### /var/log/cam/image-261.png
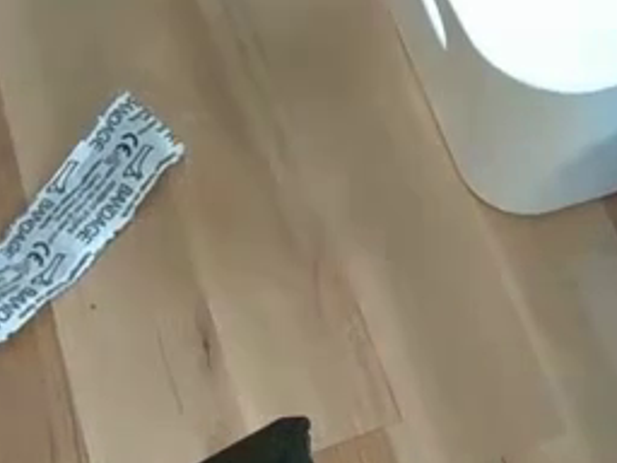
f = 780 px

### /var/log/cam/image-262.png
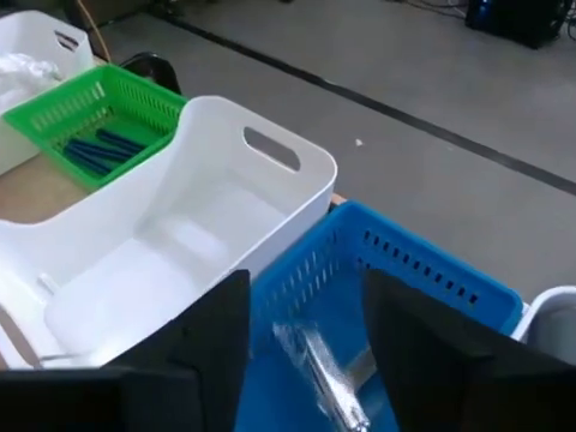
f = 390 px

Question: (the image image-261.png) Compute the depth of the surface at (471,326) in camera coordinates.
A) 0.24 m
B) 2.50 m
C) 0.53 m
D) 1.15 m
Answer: A

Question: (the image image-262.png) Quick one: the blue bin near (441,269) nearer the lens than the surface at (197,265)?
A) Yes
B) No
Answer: A

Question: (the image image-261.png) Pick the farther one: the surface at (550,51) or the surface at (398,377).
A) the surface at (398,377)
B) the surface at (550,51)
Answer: B

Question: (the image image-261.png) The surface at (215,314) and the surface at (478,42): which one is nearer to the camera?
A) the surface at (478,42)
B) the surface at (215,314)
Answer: A

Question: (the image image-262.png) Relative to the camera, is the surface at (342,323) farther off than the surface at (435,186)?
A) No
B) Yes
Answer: A

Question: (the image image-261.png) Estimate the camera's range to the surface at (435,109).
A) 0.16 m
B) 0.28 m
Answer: B

